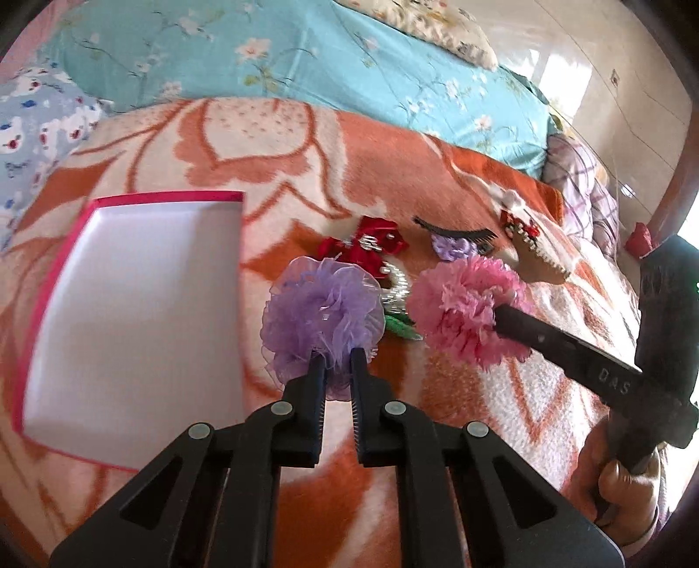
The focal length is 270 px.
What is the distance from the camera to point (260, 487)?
1.87 inches

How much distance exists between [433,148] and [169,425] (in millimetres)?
638

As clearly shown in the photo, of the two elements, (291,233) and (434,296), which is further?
(291,233)

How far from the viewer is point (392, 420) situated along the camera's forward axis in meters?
0.073

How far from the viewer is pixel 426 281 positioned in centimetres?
18.0

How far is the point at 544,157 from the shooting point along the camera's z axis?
600 millimetres

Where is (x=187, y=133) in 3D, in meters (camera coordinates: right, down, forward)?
(-0.254, -0.262, 0.354)

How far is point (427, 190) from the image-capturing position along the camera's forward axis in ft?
1.396

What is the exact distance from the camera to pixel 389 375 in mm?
230

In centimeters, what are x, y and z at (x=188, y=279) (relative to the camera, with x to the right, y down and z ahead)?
(-14.1, -0.7, 23.0)

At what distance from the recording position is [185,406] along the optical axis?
0.160 metres

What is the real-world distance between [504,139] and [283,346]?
80.2 centimetres

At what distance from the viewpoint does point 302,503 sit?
0.463ft

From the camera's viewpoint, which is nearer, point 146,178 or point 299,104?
point 146,178

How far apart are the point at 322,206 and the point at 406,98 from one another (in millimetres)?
359

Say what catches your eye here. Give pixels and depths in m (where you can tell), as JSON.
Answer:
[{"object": "green clip", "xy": [400, 328], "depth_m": 0.251}, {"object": "red-rimmed white box", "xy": [131, 315], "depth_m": 0.188}, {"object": "pearl strand", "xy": [396, 291]}, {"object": "orange blanket", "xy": [437, 166], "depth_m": 0.495}, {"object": "lilac organza flower", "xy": [321, 317], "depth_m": 0.121}]

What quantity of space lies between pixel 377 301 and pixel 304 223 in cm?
22.5

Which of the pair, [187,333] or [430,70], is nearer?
[187,333]
